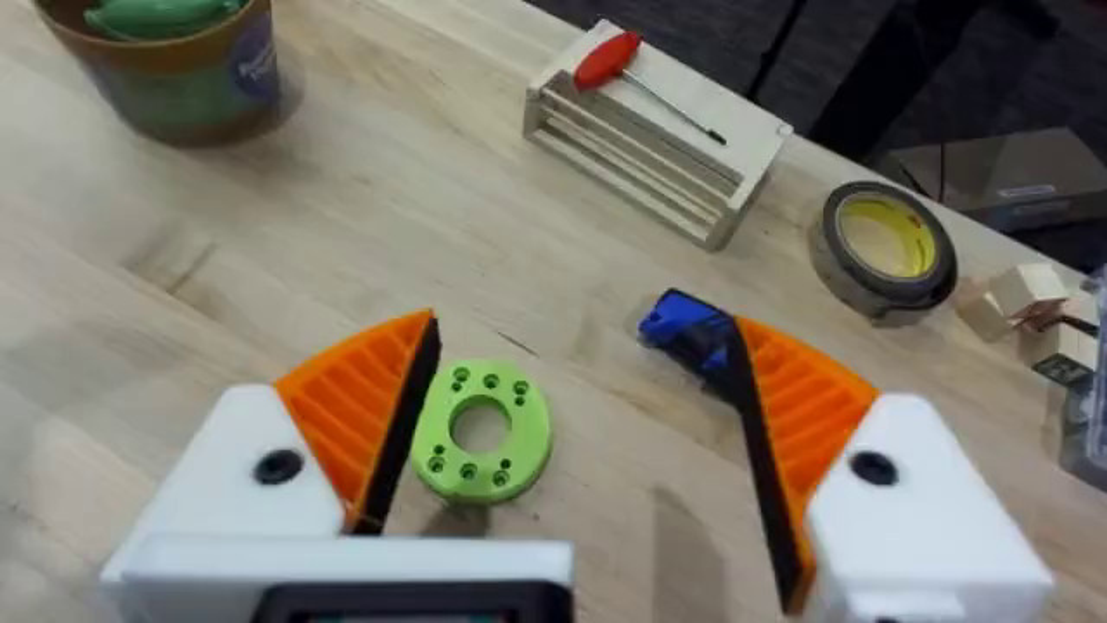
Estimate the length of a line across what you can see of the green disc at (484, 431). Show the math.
Actual size ≈ 8.6 cm
Opposite edges: (467, 502), (502, 363)
Size in pixels = √((502 - 467)² + (502 - 363)²) = 143 px
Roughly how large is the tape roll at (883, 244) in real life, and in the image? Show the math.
Actual size ≈ 11.0 cm
Opposite edges: (821, 211), (947, 295)
Size in pixels = √((947 - 821)² + (295 - 211)²) = 151 px
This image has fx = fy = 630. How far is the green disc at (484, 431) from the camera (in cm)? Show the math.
Distance from the camera = focal length · actual size / size in pixels = 630 · 8.6 / 143 = 37.9 cm
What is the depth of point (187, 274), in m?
0.420
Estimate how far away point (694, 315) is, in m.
0.419
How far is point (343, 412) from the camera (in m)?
0.169
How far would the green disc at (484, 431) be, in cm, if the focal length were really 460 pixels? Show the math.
Distance from the camera = focal length · actual size / size in pixels = 460 · 8.6 / 143 = 27.7 cm
